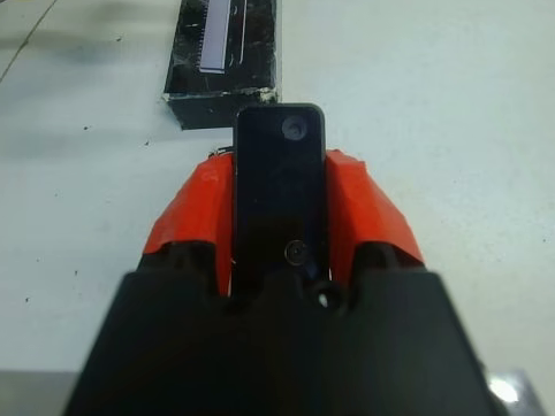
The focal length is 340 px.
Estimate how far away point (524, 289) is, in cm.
13.6
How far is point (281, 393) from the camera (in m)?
0.045
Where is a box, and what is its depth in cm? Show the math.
Pixel: (223, 67)
Edge pixels: (174, 38), (276, 36)
Apparent size = √((276 − 174)² + (38 − 36)²) = 102 px
Physical size ≈ 5.3 cm
Depth = focal length × physical size ÷ apparent size = 340 × 5.3 ÷ 102 = 17.7 cm
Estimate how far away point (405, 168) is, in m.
0.163
